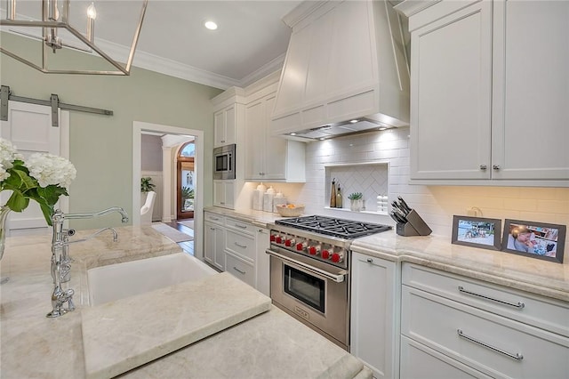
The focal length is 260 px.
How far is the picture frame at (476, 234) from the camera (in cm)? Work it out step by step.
Edge pixels: (452, 230), (501, 234)
True size parallel to the image plane ≈ 31.9 cm
Size in pixels = √((501 - 452)² + (234 - 230)²) = 49 px
Depth = focal length · true size / size in pixels = 260 · 31.9 / 49 = 169.3 cm
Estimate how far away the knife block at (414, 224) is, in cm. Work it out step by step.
Edge pixels: (396, 230), (431, 230)
True size parallel to the image plane ≈ 27.4 cm
Size in pixels = 431 - 396 = 35 px
Depth = focal length · true size / size in pixels = 260 · 27.4 / 35 = 203.5 cm
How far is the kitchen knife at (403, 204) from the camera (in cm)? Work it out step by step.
Edge pixels: (397, 196), (409, 212)
True size parallel to the image plane ≈ 15.2 cm
Size in pixels = √((409 - 397)² + (212 - 196)²) = 20 px
Depth = focal length · true size / size in pixels = 260 · 15.2 / 20 = 197.6 cm
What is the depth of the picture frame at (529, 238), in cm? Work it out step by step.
Edge pixels: (502, 237), (565, 244)
True size parallel to the image plane ≈ 35.4 cm
Size in pixels = √((565 - 502)² + (244 - 237)²) = 63 px
Depth = focal length · true size / size in pixels = 260 · 35.4 / 63 = 146.1 cm
